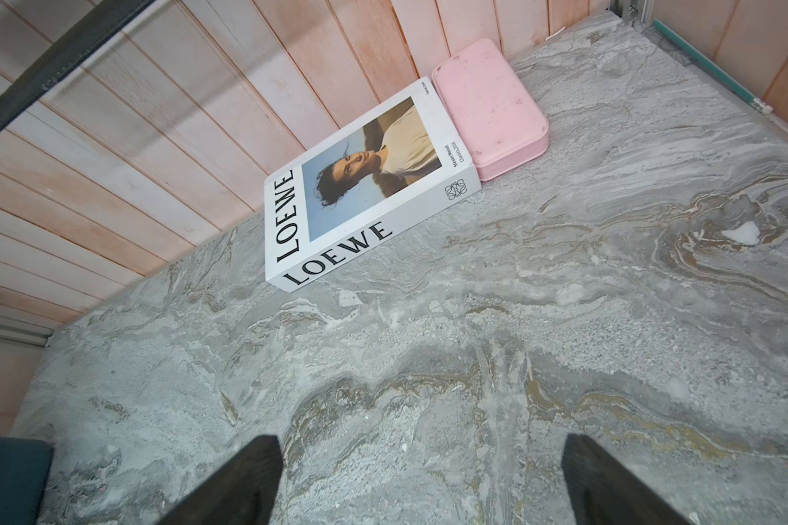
Does pointing the jaws straight at the box at x=391, y=170 require an upward or a downward shift in the gripper camera image? Answer: Up.
L/R offset to the box at x=391, y=170 from the tips? Answer: 4.2 cm left.
Estimate how far the pink case at x=495, y=114 sits to the left or right of the gripper tips. Answer: 7.8 cm right.
